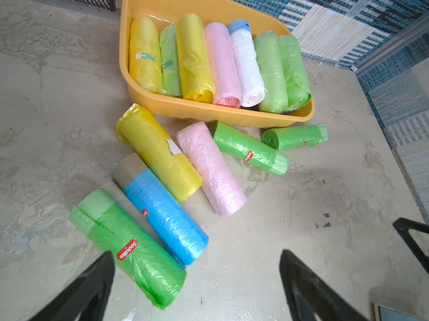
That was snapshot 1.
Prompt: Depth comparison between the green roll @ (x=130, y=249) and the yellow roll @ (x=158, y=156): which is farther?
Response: the yellow roll

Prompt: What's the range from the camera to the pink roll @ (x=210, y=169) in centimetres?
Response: about 25.7 cm

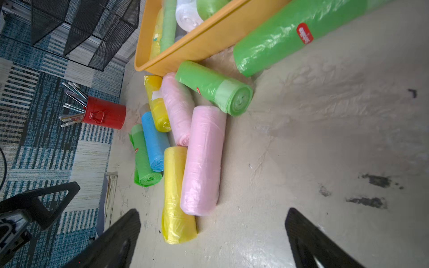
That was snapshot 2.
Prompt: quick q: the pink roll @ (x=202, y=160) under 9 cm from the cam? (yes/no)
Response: no

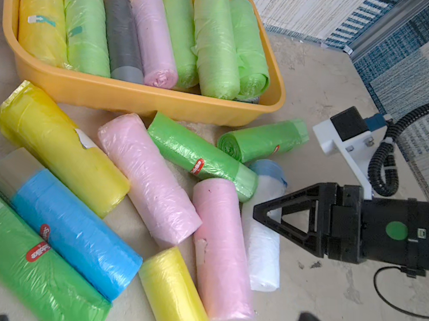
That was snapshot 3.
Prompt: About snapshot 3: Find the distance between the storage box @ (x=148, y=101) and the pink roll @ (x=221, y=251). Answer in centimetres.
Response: about 16.6 cm

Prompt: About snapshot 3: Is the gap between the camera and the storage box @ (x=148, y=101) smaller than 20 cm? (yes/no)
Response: no

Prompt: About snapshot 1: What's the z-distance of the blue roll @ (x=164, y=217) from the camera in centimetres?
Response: about 21.3 cm

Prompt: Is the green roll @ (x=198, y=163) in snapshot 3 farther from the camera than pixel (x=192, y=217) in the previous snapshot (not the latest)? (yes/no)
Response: yes

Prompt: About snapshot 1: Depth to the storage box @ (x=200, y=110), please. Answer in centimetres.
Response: about 25.6 cm

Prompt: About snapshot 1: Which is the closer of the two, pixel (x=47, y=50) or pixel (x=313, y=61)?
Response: pixel (x=47, y=50)

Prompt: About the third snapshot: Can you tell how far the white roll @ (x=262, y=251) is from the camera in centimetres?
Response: about 33.9 cm

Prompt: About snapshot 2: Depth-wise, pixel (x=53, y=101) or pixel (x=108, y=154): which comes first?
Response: pixel (x=53, y=101)

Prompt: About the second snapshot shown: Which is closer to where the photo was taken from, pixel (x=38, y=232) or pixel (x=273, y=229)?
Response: pixel (x=273, y=229)

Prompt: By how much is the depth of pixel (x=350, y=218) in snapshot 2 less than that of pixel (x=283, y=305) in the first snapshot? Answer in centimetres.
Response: 16.0 cm

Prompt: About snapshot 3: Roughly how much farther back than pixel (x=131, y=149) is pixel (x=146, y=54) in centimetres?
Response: about 5.7 cm

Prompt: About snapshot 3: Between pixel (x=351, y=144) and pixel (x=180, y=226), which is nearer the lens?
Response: pixel (x=180, y=226)

